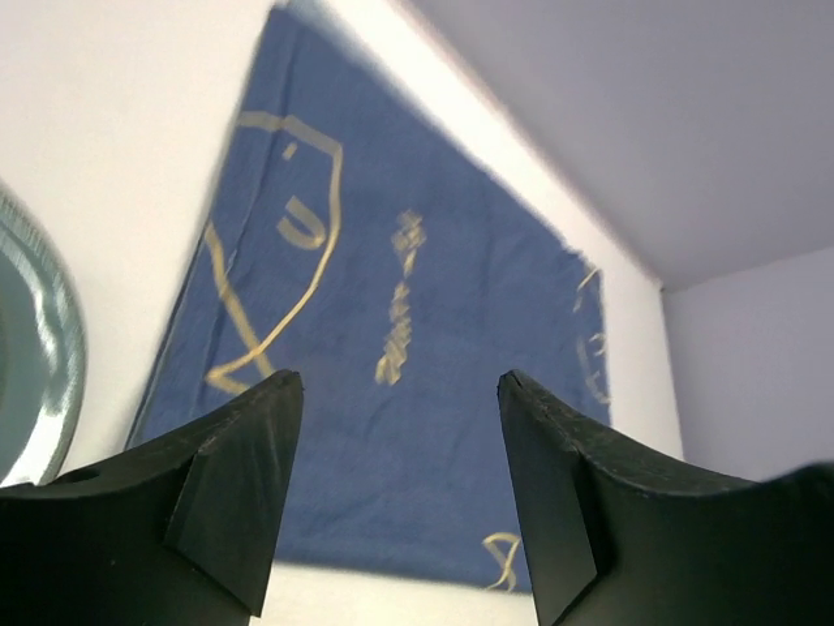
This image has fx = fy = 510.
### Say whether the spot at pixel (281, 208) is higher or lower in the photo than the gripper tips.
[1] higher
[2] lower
1

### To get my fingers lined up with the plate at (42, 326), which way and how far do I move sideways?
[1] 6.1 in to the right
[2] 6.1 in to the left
2

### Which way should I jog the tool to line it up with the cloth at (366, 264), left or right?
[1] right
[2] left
2

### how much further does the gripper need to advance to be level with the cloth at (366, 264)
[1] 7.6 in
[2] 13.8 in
1

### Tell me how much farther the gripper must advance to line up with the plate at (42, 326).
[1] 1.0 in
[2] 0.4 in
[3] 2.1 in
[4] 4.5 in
3

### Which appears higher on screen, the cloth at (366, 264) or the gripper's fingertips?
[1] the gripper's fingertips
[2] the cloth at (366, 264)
2

